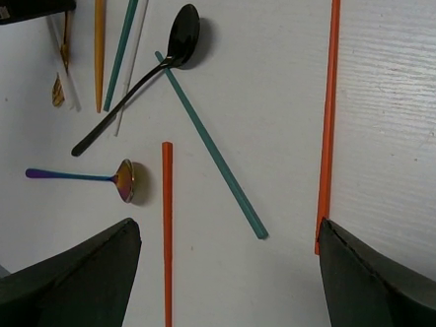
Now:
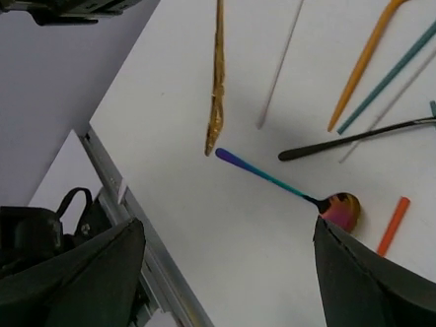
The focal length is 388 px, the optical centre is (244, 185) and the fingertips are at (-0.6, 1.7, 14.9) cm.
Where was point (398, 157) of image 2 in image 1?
[151, 110]
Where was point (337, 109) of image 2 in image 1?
[97, 90]
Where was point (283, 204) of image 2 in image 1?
[89, 193]
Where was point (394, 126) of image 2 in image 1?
[138, 84]
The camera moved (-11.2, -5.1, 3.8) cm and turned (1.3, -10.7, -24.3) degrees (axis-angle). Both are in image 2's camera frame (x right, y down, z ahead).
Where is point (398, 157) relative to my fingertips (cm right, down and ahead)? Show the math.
In image 1: (151, 110)
Lens distortion: small
With the camera's turn undone = (151, 110) rotated by (-1.3, 10.7, 24.3) degrees = (259, 104)
Parallax in x = 259 − 398 = -139 px
Pixels from centre = 259 − 244 = 15 px
Depth = (focal length × move right − pixels from centre × move ahead) ÷ parallax = (388 × (-11.2) − 15 × 3.8) ÷ (-139) = (-4345.6 − 57) ÷ (-139) = -4402.6 ÷ (-139) = 31.7 cm
Right of the camera = (x − centre x) × depth ÷ focal length = (398 − 244) × 31.7 ÷ 388 = 12.6 cm
Down from the camera = (y − centre y) × depth ÷ focal length = (157 − 185) × 31.7 ÷ 388 = -2.3 cm
From the fingertips = (right, down, depth) − fingertips = (12.6, -2.3, 31.7) − (-0.6, 1.7, 14.9) = (13.2, -4.0, 16.8) cm
Between the fingers? no
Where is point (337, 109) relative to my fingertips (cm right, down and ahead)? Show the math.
In image 1: (97, 90)
Lens distortion: small
With the camera's turn undone = (97, 90) rotated by (-1.3, 10.7, 24.3) degrees = (221, 68)
Parallax in x = 221 − 337 = -116 px
Pixels from centre = 221 − 244 = -23 px
Depth = (focal length × move right − pixels from centre × move ahead) ÷ parallax = (388 × (-11.2) − (-23) × 3.8) ÷ (-116) = (-4345.6 − (-87.4)) ÷ (-116) = -4258.2 ÷ (-116) = 36.7 cm
Right of the camera = (x − centre x) × depth ÷ focal length = (337 − 244) × 36.7 ÷ 388 = 8.8 cm
Down from the camera = (y − centre y) × depth ÷ focal length = (109 − 185) × 36.7 ÷ 388 = -7.2 cm
From the fingertips = (right, down, depth) − fingertips = (8.8, -7.2, 36.7) − (-0.6, 1.7, 14.9) = (9.4, -8.9, 21.8) cm
Between the fingers? no
